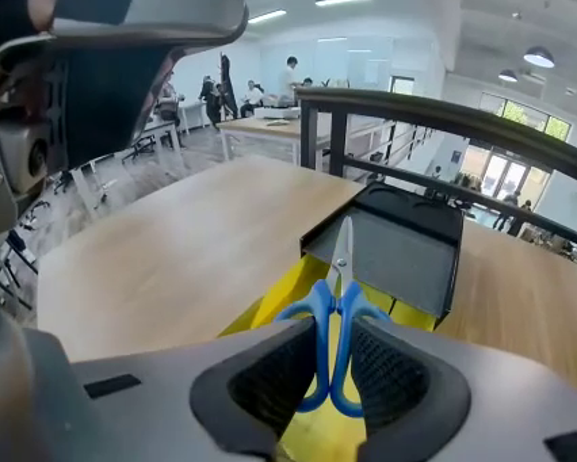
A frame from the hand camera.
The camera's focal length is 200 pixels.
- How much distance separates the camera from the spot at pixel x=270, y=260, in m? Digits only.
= 0.35
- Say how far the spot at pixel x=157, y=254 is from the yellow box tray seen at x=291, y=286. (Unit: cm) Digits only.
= 28
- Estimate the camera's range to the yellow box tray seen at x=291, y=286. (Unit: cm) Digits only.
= 27
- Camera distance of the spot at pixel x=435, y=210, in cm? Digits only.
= 30
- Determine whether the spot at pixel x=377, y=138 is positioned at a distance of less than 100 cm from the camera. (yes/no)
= no
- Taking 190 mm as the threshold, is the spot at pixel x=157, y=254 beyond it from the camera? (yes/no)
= yes
